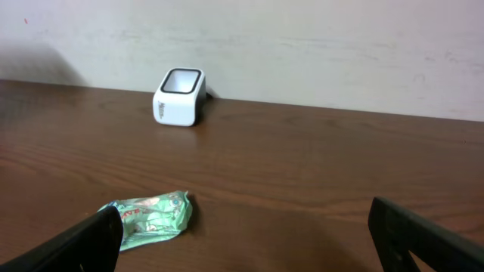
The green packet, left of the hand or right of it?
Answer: left
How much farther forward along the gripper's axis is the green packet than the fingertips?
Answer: roughly 12.5 cm
